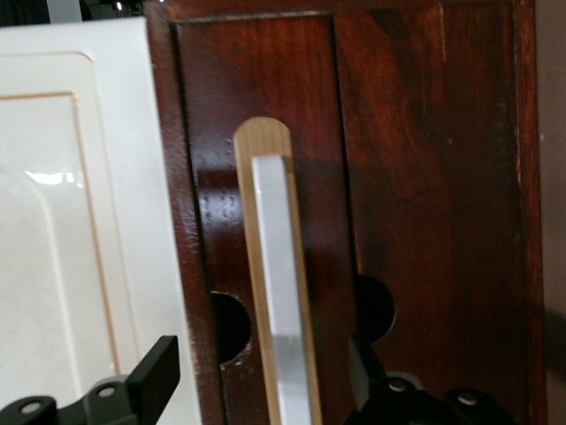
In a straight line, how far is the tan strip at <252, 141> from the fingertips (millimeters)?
Around 92 millimeters.
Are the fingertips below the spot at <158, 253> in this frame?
Yep.
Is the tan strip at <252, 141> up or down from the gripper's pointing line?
Up.
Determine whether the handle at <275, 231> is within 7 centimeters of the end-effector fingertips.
Yep.
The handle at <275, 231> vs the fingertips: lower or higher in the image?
Higher.
